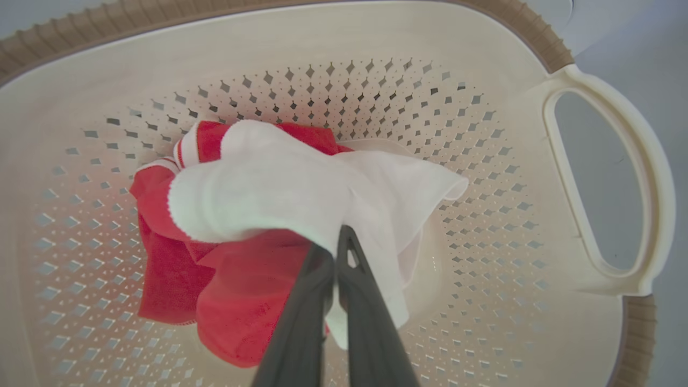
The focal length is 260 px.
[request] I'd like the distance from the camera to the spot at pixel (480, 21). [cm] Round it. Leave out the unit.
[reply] 12
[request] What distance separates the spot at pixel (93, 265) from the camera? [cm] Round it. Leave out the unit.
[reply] 15
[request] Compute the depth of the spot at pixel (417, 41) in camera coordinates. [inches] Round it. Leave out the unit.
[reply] 5
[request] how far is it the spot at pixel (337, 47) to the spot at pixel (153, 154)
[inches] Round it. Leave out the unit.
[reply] 5
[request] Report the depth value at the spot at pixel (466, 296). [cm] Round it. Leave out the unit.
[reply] 19
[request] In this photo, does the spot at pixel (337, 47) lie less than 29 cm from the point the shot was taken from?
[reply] Yep
